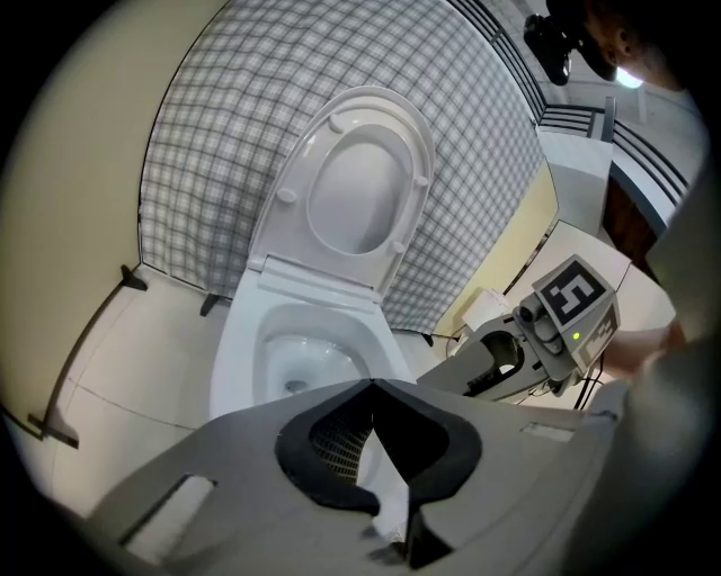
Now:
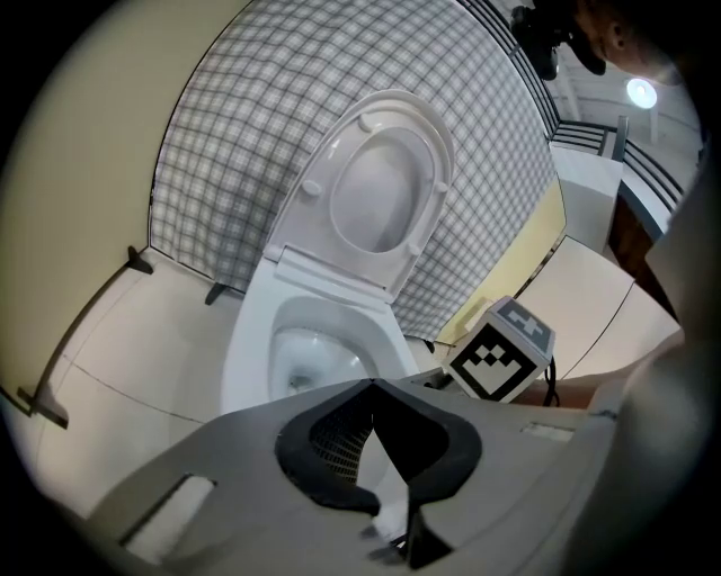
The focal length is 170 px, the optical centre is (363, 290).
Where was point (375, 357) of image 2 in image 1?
[366, 358]
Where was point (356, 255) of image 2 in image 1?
[339, 258]
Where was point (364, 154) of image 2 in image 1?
[339, 155]
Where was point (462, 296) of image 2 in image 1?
[456, 287]
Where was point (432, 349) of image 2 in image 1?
[430, 342]
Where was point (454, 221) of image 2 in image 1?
[442, 213]
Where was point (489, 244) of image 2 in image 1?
[479, 234]
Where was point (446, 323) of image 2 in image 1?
[442, 315]
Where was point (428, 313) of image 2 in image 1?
[422, 306]
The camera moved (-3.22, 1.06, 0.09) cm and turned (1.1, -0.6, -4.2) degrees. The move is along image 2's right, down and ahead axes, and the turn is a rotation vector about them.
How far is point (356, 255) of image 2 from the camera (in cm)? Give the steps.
Same point in image 1: (339, 258)
Lens distortion: small
Corrected for the turn = (339, 258) rotated by (-1.1, 0.6, 4.2) degrees = (343, 260)
Shift in x = 343 − 356 = -13 px
Pixels from centre = 343 − 363 = -20 px
Depth = (focal length × move right − pixels from centre × move ahead) ÷ shift = (170 × (-3.22) − (-20) × 0.09) ÷ (-13) = (-547.4 − (-1.8)) ÷ (-13) = -545.6 ÷ (-13) = 42.0 cm
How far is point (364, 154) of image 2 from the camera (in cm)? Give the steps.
Same point in image 1: (339, 155)
Lens distortion: too large to triangulate
Depth by eye ≈ 35.3 cm
